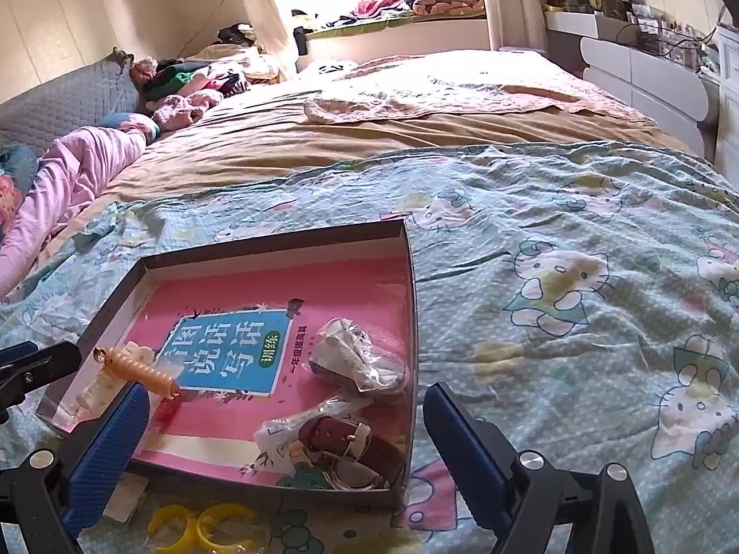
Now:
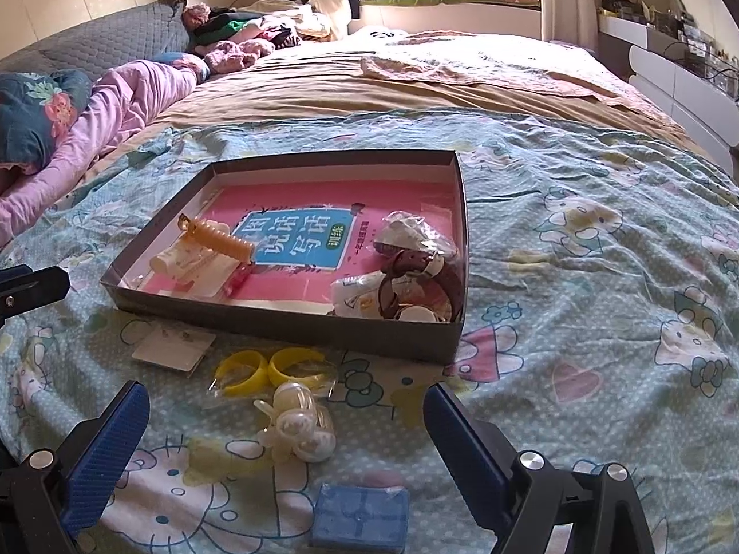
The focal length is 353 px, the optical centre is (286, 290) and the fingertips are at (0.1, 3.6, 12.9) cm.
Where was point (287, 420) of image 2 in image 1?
out of view
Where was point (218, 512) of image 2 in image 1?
out of view
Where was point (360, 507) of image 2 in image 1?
out of view
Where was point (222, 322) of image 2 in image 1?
[150, 470]
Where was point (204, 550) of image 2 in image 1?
out of view
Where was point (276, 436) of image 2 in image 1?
out of view
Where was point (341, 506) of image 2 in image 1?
out of view
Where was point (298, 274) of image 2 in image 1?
[228, 403]
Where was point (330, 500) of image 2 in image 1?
out of view
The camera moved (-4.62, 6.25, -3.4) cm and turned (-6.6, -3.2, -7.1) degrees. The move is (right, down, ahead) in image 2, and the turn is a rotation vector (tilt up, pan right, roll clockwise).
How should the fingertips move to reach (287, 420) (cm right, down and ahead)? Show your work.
In image 1: out of view, so can't triangulate
Estimated depth ≈ 16.4 cm
Right of the camera ≈ 0.1 cm
Down from the camera ≈ 6.4 cm
From the fingertips = (right, down, depth) − fingertips = (0.1, 6.4, 16.4) − (0.1, 3.6, 12.9) = (0.0, 2.8, 3.5) cm
Is that point where the fingertips would close? no
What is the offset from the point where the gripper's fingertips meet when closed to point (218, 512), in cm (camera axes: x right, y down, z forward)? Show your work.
In image 1: out of view, so can't triangulate
Estimated depth ≈ 16.0 cm
Right of the camera ≈ -3.6 cm
Down from the camera ≈ 12.0 cm
From the fingertips = (right, down, depth) − fingertips = (-3.6, 12.0, 16.0) − (0.1, 3.6, 12.9) = (-3.7, 8.4, 3.1) cm
Is that point where the fingertips would close? no
